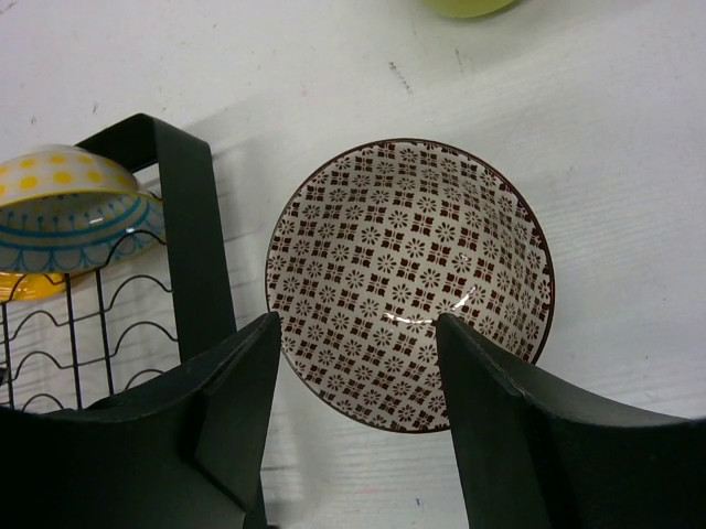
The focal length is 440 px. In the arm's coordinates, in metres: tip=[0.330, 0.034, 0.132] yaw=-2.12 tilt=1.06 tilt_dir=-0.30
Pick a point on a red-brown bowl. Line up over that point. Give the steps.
Red-brown bowl: pixel (408, 287)
Spot straight below the gripper: (415, 325)
Gap right in the image ≈ -0.002 m
Gap up in the image ≈ 0.019 m
Image right, in the arm's axes = (cos(yaw), sin(yaw)) = (cos(-2.12), sin(-2.12)) = (-0.522, -0.853)
Image up, in the arm's axes = (-sin(yaw), cos(yaw)) = (0.853, -0.522)
Move = gap right * image right + gap up * image up = -0.002 * (-0.522, -0.853) + 0.019 * (0.853, -0.522) = (0.017, -0.008) m
New position = tip + move = (0.330, 0.034) + (0.017, -0.008) = (0.347, 0.026) m
Length of the move = sqrt(0.017^2 + (-0.008)^2) = 0.019 m
Lined up to begin with (within 0.02 m)? 0.019 < 0.02, so yes
